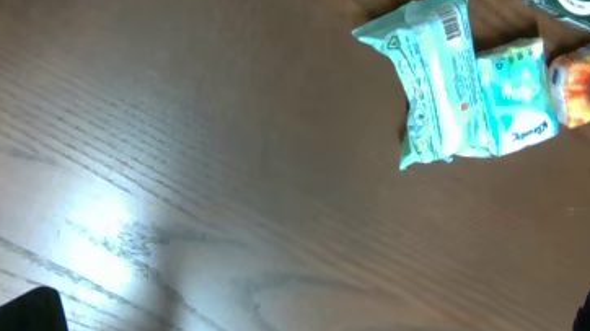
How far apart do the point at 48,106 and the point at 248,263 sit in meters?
0.17

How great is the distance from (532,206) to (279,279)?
8.28 inches

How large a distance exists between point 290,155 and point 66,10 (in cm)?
17.6

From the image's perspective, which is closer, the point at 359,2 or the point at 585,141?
the point at 359,2

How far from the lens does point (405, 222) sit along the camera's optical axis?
40.9 cm

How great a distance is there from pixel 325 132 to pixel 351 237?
84 millimetres

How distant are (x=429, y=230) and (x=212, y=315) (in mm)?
177

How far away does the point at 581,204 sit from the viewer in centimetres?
42.8

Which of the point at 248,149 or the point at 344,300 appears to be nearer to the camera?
the point at 248,149

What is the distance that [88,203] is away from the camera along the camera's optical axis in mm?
370

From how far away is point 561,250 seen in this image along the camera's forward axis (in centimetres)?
43.7

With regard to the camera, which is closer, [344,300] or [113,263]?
[113,263]

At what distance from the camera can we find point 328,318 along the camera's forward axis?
0.42 meters

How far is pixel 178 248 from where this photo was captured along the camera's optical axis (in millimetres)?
387

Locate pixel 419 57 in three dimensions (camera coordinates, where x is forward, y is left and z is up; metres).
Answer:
(0.341, -0.082, 0.071)

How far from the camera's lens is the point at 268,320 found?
41.3 cm

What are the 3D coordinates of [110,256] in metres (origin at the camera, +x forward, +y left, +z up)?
(0.382, 0.130, -0.064)

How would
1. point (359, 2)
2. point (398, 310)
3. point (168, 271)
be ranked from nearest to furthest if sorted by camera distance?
point (359, 2) < point (168, 271) < point (398, 310)

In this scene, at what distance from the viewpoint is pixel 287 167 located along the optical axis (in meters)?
0.38

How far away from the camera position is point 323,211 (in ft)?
1.30

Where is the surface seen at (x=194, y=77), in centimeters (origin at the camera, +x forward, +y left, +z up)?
(35.8, 6.7, 6.0)

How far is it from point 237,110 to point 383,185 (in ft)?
0.40

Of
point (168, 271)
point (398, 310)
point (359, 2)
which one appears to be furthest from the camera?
point (398, 310)
